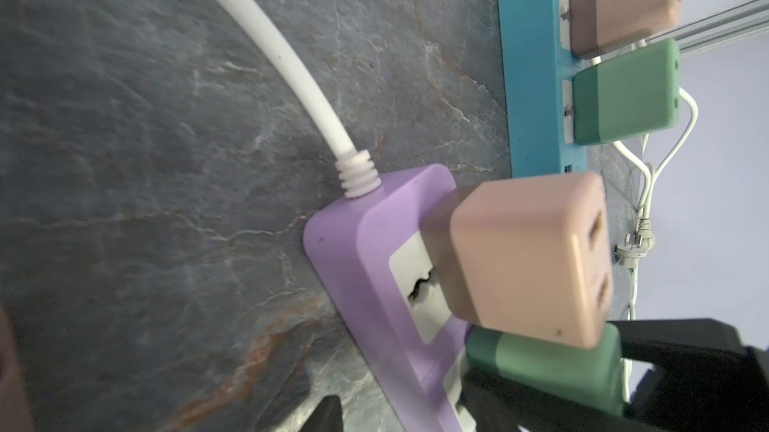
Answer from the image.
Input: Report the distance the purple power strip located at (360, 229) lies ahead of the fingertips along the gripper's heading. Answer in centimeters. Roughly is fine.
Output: 1 centimeter
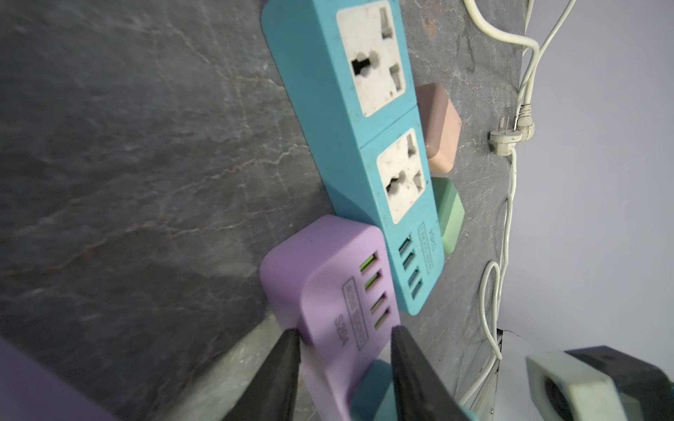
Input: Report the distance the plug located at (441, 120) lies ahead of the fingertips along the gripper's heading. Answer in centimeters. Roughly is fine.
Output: 9 centimeters
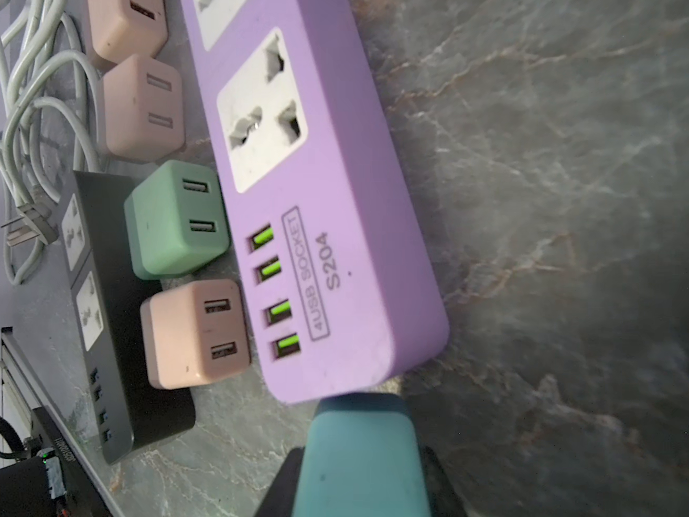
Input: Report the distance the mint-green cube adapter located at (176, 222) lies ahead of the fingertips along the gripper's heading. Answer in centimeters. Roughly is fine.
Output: 8 centimeters
